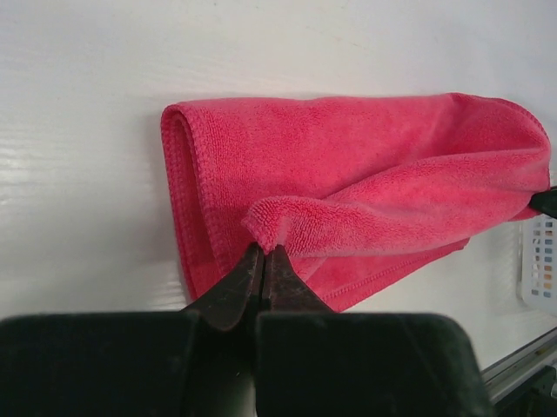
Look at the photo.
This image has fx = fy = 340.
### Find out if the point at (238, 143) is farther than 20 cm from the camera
no

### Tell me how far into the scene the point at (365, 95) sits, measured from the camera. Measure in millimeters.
Roughly 268 mm.

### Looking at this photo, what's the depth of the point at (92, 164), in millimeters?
Looks like 159 mm.

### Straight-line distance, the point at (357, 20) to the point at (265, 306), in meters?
Somewhere around 0.257 m.

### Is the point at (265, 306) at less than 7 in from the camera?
yes

